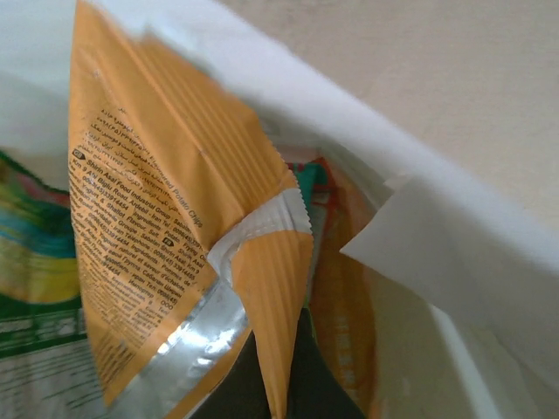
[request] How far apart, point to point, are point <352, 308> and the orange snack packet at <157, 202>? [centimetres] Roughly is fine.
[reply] 13 cm
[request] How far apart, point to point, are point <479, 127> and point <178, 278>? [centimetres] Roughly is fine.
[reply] 25 cm
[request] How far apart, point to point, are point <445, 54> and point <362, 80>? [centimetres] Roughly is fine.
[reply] 7 cm
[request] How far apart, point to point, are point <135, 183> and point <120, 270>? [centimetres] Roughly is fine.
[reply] 3 cm
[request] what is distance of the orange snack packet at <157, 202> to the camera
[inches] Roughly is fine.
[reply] 5 in
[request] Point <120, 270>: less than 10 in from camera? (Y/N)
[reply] Y
